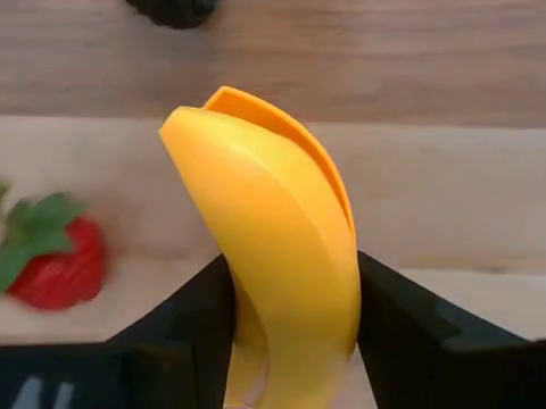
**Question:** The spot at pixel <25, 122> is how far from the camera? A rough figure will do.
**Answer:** 11 cm.

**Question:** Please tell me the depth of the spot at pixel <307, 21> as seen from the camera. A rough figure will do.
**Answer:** 10 cm.

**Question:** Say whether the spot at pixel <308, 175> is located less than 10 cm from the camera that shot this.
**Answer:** Yes.

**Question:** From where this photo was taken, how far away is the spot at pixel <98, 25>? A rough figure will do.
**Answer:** 10 cm.

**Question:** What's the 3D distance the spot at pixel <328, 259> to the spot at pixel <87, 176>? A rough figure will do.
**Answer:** 8 cm.

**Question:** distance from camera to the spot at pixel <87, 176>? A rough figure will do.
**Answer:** 12 cm.

